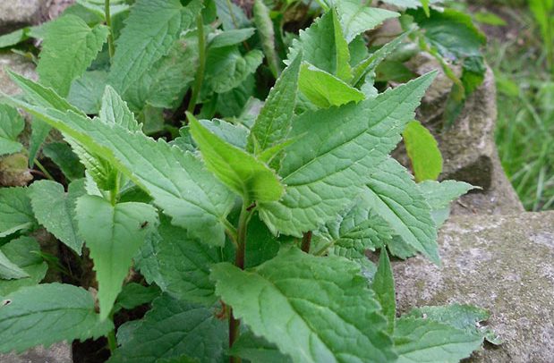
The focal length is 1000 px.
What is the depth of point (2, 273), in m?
0.623
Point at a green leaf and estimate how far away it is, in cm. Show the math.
Location: (150, 173)
Endpoints: (12, 98), (225, 222)
Apparent span = sqrt((225 - 12)^2 + (222 - 98)^2) = 246 px
Actual span ≈ 13.0 cm
Distance = focal length * actual span / apparent span = 1000 * 13.0 / 246 = 52.8 cm
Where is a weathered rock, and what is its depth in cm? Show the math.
Location: (467, 142)
Endpoints: (428, 54), (498, 212)
Apparent span = sqrt((498 - 428)^2 + (212 - 54)^2) = 173 px
Actual span ≈ 15.5 cm
Distance = focal length * actual span / apparent span = 1000 * 15.5 / 173 = 89.6 cm
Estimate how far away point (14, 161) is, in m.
0.711
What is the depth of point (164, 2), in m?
0.709
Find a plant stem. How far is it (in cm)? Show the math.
Location: (200, 65)
Endpoints: (193, 113), (201, 15)
Apparent span = sqrt((201 - 193)^2 + (113 - 15)^2) = 98 px
Actual span ≈ 7.5 cm
Distance = focal length * actual span / apparent span = 1000 * 7.5 / 98 = 76.5 cm
